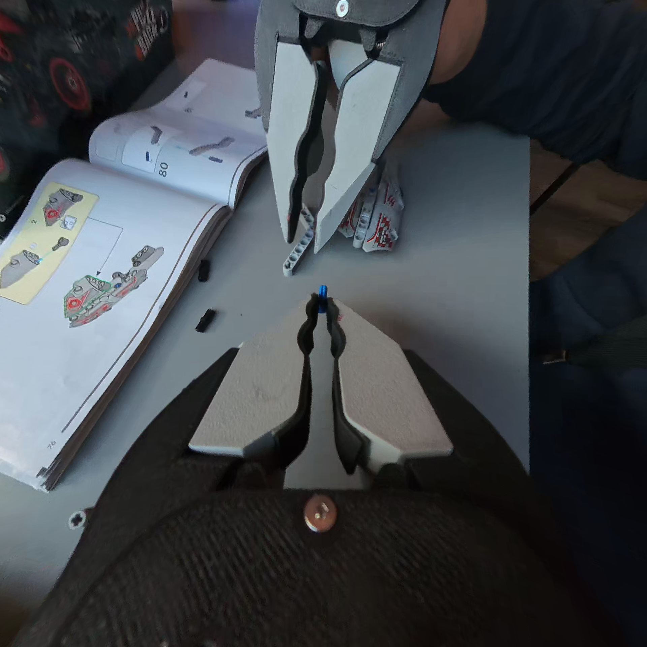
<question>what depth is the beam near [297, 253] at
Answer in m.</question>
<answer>0.194</answer>
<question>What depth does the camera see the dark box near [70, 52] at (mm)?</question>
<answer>197</answer>
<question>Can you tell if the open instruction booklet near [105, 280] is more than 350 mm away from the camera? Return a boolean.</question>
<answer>False</answer>
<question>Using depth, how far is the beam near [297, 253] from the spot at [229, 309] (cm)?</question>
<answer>6.1</answer>
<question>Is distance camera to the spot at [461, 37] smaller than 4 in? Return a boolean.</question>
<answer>False</answer>
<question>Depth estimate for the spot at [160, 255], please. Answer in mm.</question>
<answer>179</answer>
